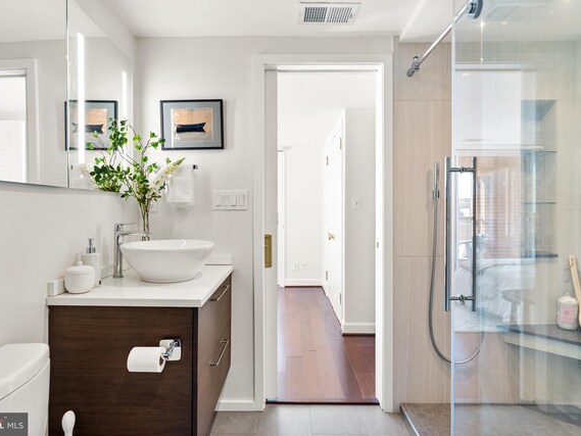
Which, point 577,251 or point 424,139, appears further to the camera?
point 424,139

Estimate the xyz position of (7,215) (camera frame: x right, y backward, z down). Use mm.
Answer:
(-913, -1156, -7)

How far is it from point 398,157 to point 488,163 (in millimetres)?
916

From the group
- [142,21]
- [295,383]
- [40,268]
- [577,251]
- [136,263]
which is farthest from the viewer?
[295,383]

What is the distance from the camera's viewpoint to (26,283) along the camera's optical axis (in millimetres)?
1239

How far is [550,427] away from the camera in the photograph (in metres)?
1.07

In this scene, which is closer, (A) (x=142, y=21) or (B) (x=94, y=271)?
(B) (x=94, y=271)

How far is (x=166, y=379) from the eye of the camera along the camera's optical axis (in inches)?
52.5

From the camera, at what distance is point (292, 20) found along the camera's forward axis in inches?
79.8

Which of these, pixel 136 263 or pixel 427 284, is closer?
pixel 136 263

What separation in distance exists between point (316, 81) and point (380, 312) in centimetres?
189

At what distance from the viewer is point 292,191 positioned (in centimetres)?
571

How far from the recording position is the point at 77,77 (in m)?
1.59

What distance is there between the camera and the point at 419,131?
2.23 m

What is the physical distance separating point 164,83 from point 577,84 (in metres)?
2.02

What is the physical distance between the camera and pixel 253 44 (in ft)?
7.22

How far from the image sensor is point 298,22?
2048 mm

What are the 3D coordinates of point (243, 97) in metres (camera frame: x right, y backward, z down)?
(-0.29, -2.21, -0.73)

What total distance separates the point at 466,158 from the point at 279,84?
199 centimetres

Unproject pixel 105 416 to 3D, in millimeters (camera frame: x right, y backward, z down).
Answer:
(-676, -1316, 724)

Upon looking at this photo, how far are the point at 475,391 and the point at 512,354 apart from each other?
268 mm

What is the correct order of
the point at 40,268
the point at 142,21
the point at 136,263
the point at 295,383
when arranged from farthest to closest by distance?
the point at 295,383, the point at 142,21, the point at 136,263, the point at 40,268

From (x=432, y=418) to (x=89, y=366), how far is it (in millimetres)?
1822
